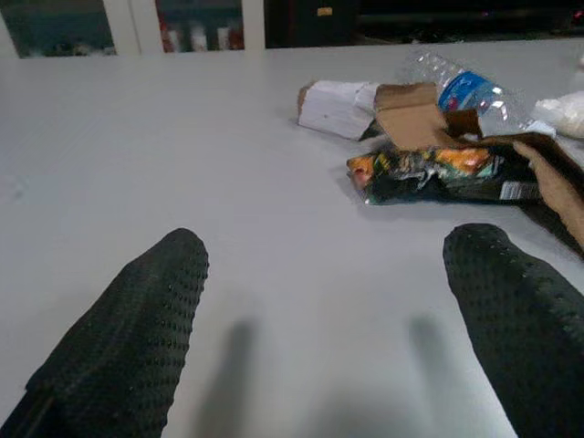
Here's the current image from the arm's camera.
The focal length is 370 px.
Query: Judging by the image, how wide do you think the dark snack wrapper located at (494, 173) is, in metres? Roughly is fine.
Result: I'd put it at 0.03 metres.
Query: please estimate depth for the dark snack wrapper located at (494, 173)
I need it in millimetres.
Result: It's 228 millimetres away.
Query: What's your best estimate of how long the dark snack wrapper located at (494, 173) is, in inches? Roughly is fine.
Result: Somewhere around 4 inches.
